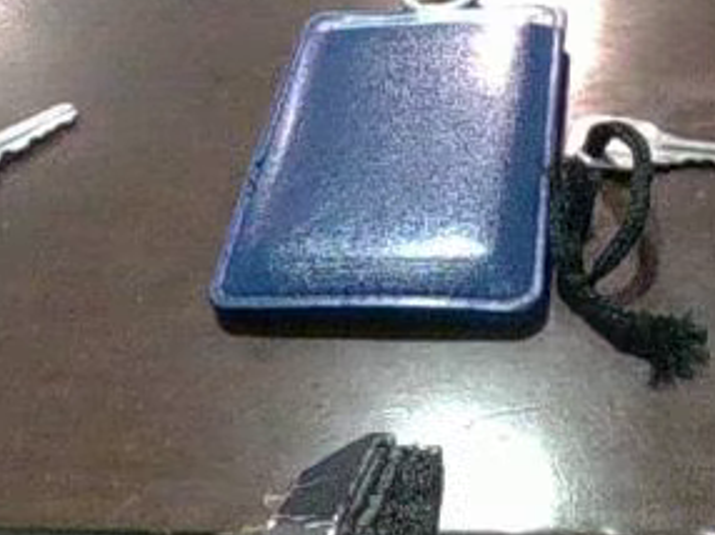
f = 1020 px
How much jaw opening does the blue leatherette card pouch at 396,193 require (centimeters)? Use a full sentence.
A gripper closing on the blue leatherette card pouch at 396,193 needs an opening of about 6.8 cm.
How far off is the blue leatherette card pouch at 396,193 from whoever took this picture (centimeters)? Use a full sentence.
From the lens, the blue leatherette card pouch at 396,193 is about 22.2 cm away.
